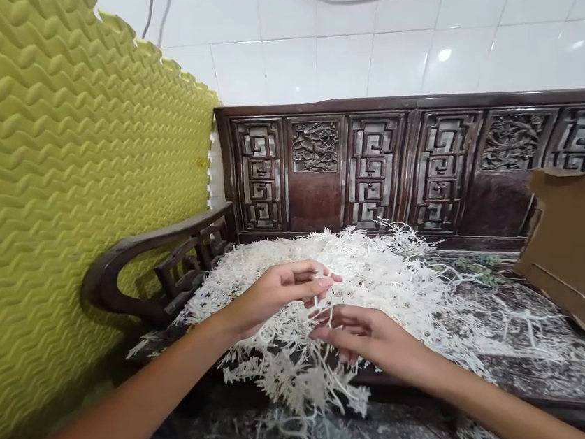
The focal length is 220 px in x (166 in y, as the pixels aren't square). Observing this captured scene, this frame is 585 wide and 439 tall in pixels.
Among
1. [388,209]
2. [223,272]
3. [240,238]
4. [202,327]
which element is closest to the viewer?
[202,327]

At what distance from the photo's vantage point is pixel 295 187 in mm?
750

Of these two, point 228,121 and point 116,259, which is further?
point 228,121

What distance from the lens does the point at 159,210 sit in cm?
55.7

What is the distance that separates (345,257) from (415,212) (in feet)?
1.134

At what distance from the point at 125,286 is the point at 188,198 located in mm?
365

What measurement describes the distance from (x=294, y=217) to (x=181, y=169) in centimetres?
40.8

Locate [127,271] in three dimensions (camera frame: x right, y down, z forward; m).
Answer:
(-0.359, 0.150, 0.494)

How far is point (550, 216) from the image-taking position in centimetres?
51.0

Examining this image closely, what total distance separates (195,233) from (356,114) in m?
0.657

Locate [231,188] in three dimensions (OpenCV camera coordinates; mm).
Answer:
(-216, -146, 788)

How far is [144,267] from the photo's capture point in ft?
1.837

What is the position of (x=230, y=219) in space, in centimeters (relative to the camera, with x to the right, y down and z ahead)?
(-22.7, -0.3, 82.1)

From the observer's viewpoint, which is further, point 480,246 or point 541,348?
point 480,246

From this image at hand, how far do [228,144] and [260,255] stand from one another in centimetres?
49.5

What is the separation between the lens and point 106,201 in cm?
35.7

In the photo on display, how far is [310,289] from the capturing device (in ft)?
0.781

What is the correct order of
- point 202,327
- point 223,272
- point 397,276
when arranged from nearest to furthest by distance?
point 202,327 → point 397,276 → point 223,272

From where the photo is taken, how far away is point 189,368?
0.207m

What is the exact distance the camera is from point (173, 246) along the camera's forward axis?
667 millimetres

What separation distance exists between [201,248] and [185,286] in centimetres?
12.9

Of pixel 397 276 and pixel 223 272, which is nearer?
pixel 397 276

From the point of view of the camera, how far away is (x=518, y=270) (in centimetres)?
62.2
